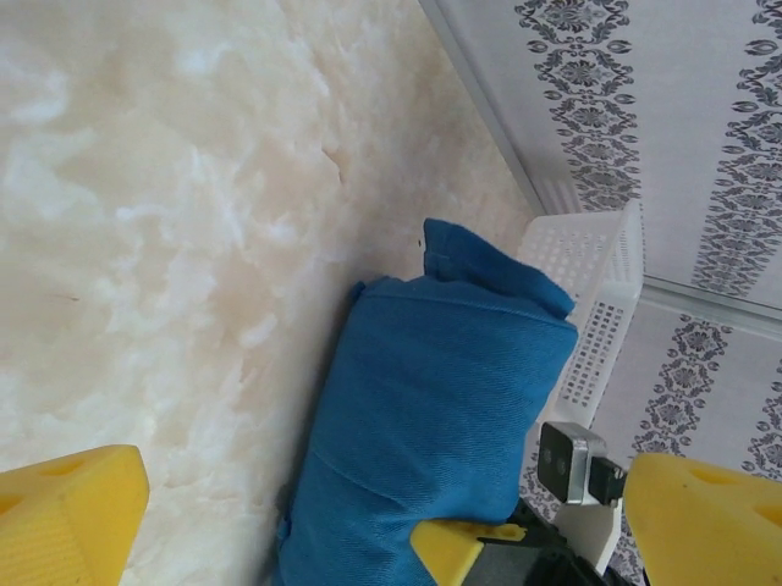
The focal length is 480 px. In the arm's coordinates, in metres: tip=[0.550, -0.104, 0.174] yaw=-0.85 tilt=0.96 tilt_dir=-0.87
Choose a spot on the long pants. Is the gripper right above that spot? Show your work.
Long pants: pixel (428, 415)
Going straight down, the gripper lands at: (41, 280)
Gap right in the picture: about 0.123 m
Gap up in the picture: about -0.100 m
Picture right, in the arm's axes = (cos(yaw), sin(yaw)) = (cos(-0.85), sin(-0.85)) = (0.660, -0.751)
Picture up, in the arm's axes = (-sin(yaw), cos(yaw)) = (0.751, 0.660)
Move = gap right * picture right + gap up * picture up = 0.123 * (0.660, -0.751) + (-0.100) * (0.751, 0.660) = (0.006, -0.158) m
New position = tip + move = (0.550, -0.104) + (0.006, -0.158) = (0.556, -0.262) m
Length of the move = sqrt(0.006^2 + (-0.158)^2) = 0.158 m
Lined up (within 0.02 m)? 0.158 >= 0.02, so no
